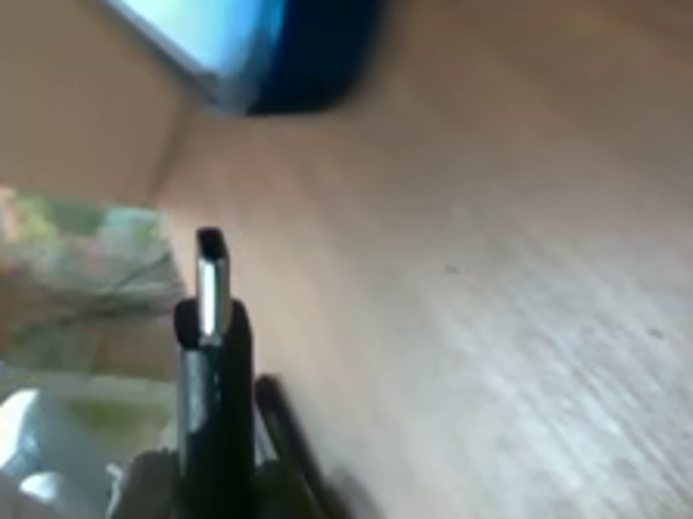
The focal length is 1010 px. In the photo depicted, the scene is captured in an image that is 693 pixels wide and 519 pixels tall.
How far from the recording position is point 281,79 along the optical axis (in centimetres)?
4.5

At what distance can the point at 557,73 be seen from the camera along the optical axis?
442mm

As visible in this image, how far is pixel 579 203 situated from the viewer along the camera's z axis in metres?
0.423

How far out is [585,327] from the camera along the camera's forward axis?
1.359 ft

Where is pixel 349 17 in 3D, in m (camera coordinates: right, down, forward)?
(0.000, -0.011, 0.044)

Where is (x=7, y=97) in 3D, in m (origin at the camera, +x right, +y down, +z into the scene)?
(-0.298, -0.142, 0.853)

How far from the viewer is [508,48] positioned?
18.73 inches

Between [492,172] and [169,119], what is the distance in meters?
0.503

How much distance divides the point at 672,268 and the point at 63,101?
635 mm

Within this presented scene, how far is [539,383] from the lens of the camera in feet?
1.430

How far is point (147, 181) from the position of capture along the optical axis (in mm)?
939

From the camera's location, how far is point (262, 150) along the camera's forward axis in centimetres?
72.1

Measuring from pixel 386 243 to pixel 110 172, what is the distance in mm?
444

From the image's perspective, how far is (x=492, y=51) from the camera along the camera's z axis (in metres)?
0.488

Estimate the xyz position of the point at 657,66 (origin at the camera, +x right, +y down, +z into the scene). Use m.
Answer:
(0.117, -0.074, 0.393)

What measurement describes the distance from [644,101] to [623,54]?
0.025 meters
